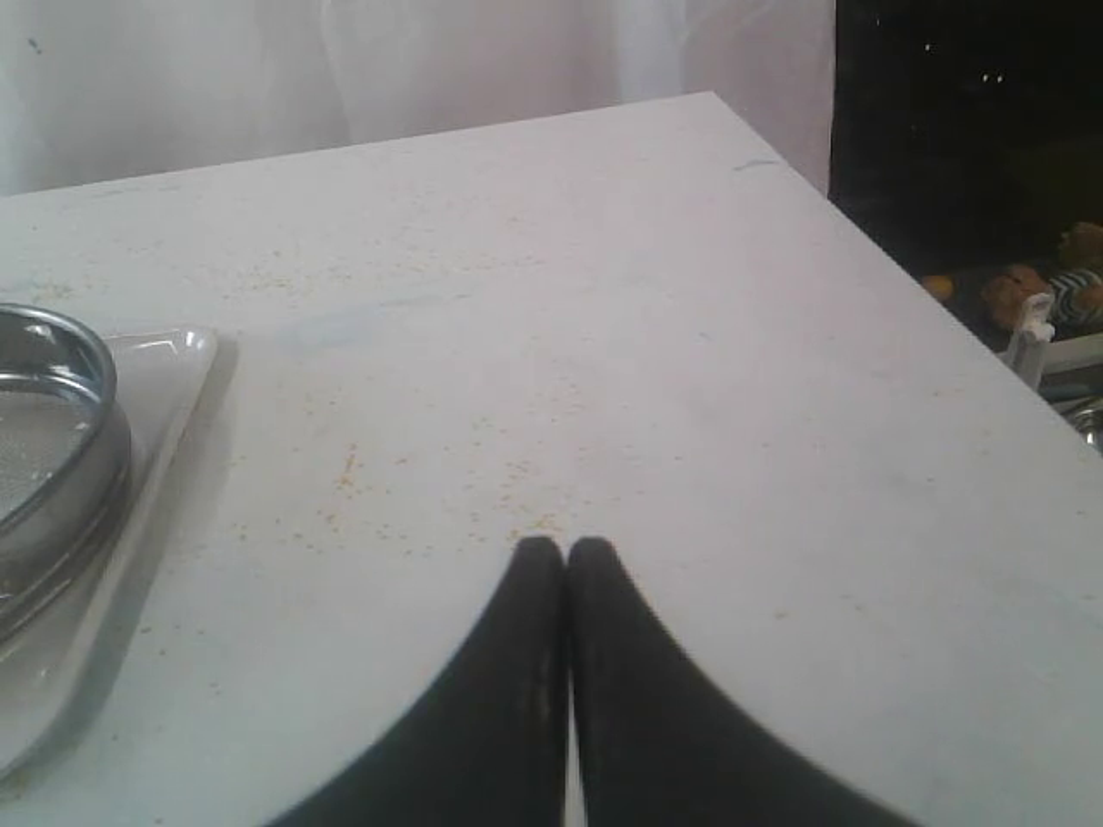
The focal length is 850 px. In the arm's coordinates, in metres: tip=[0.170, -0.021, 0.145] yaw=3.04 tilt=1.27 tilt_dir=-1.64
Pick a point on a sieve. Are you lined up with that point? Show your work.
Sieve: pixel (62, 422)
Where the gripper would land if lowered straight down: below the image
Error right in the image ≈ -0.240 m
Error up in the image ≈ 0.230 m
Image right, in the arm's axes = (cos(yaw), sin(yaw)) = (cos(3.04), sin(3.04)) = (-0.995, 0.101)
Image up, in the arm's axes = (-sin(yaw), cos(yaw)) = (-0.101, -0.995)
Move = error right × image right + error up × image up = -0.240 × (-0.995, 0.101) + 0.230 × (-0.101, -0.995) = (0.216, -0.253) m
Target = tip + move = (0.170, -0.021) + (0.216, -0.253) = (0.386, -0.274) m
Distance to move = √(0.216² + (-0.253)²) = 0.333 m
Lined up (within 0.02 m)? 0.333 ≥ 0.02, so no
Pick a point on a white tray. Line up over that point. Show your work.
White tray: pixel (59, 667)
Where the gripper would land if lowered straight down: below the image
Error right in the image ≈ -0.182 m
Error up in the image ≈ 0.099 m
Image right, in the arm's axes = (cos(yaw), sin(yaw)) = (cos(3.04), sin(3.04)) = (-0.995, 0.101)
Image up, in the arm's axes = (-sin(yaw), cos(yaw)) = (-0.101, -0.995)
Move = error right × image right + error up × image up = -0.182 × (-0.995, 0.101) + 0.099 × (-0.101, -0.995) = (0.171, -0.117) m
Target = tip + move = (0.170, -0.021) + (0.171, -0.117) = (0.341, -0.138) m
Distance to move = √(0.171² + (-0.117)²) = 0.207 m
Lined up before moving (within 0.02 m)? 0.207 ≥ 0.02, so no
